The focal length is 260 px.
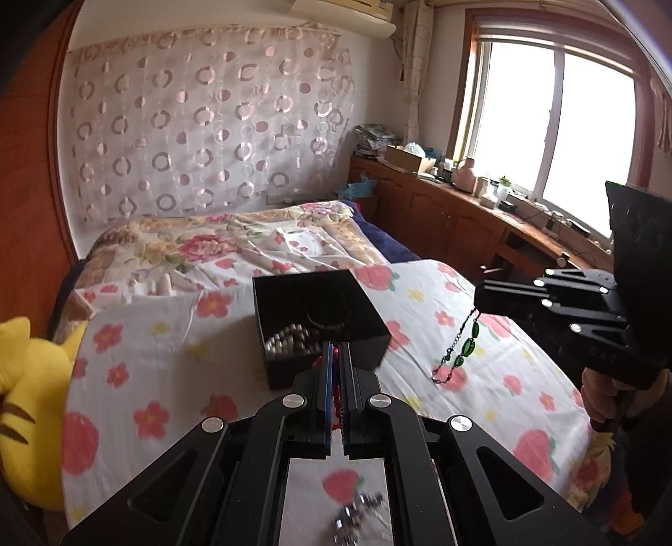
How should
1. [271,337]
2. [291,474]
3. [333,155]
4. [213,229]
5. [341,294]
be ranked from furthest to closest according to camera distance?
[333,155] → [213,229] → [341,294] → [271,337] → [291,474]

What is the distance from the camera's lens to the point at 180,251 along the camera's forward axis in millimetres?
914

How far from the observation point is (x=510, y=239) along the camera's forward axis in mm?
1140

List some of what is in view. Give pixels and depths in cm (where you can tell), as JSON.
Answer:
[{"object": "pearl strand", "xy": [286, 342]}, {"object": "folded flowered quilt", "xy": [235, 243], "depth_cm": 102.0}, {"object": "green-stone chain necklace", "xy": [465, 349]}, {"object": "yellow plush toy", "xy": [30, 403]}, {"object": "wooden cabinet", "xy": [462, 210], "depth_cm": 134.7}, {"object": "black open box", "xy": [324, 319], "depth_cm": 32.8}]

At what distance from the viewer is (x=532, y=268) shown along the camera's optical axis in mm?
1032

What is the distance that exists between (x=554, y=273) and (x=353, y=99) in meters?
2.276

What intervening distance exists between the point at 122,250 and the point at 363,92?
7.054 ft

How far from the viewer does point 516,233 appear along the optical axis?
1.076 meters

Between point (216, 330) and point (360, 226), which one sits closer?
point (216, 330)

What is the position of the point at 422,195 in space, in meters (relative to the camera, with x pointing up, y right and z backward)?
(0.603, 0.582, -1.593)

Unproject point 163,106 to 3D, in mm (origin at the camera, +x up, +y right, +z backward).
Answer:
(1243, -1193, -1153)

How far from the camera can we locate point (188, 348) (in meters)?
0.267

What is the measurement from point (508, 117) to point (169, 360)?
87.01 inches

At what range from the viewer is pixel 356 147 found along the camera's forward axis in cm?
209.1

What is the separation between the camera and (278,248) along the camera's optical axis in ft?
3.294

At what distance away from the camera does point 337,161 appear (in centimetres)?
209.3

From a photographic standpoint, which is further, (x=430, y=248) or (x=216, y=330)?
(x=430, y=248)

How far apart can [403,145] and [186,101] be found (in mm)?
1751
